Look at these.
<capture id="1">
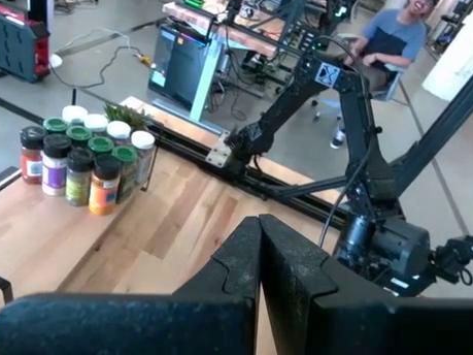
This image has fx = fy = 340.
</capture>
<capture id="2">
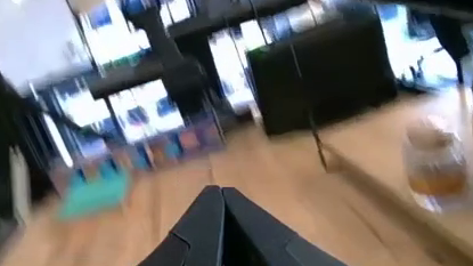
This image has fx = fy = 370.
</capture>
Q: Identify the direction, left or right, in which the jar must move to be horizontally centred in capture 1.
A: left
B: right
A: B
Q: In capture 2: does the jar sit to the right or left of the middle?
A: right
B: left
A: A
